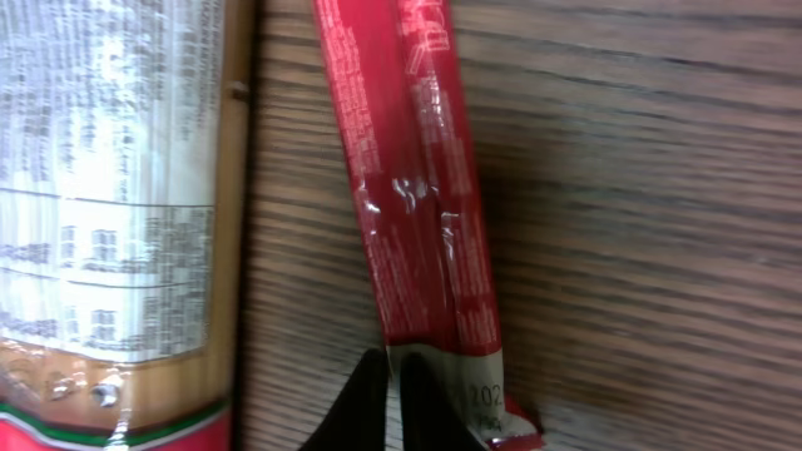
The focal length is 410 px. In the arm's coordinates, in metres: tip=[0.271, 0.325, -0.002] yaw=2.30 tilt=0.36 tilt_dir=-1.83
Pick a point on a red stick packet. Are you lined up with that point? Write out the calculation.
Red stick packet: at (389, 36)
Going straight down, the gripper lands at: (402, 360)
Gap right in the image ≈ -0.002 m
Gap up in the image ≈ 0.076 m
Image right, in the arm's axes = (cos(yaw), sin(yaw)) = (cos(2.30), sin(2.30)) = (-0.666, 0.746)
Image up, in the arm's axes = (-sin(yaw), cos(yaw)) = (-0.746, -0.666)
Move = gap right * image right + gap up * image up = -0.002 * (-0.666, 0.746) + 0.076 * (-0.746, -0.666) = (-0.055, -0.052) m
Target = tip + move = (0.271, 0.325) + (-0.055, -0.052) = (0.216, 0.273) m
Distance to move = sqrt((-0.055)^2 + (-0.052)^2) = 0.076 m
Lined up (within 0.02 m)? 0.076 >= 0.02, so no
